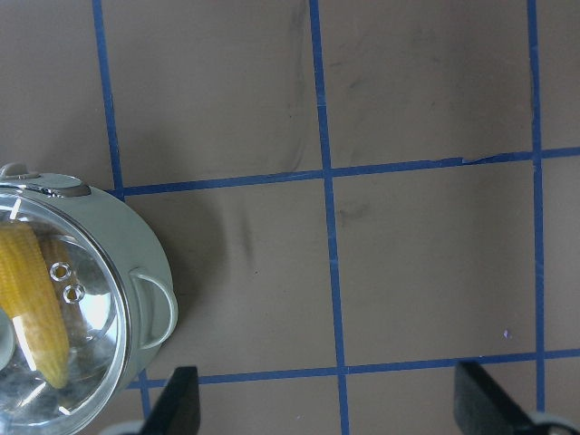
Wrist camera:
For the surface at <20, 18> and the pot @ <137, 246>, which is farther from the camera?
Looks like the surface at <20, 18>.

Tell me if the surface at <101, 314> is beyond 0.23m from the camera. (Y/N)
Y.

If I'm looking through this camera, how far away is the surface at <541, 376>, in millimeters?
Somewhere near 501mm.

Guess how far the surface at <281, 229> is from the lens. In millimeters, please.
488mm or so.

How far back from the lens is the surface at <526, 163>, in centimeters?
About 47.1cm from the camera.

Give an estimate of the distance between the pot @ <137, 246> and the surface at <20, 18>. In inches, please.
About 12.1in apart.

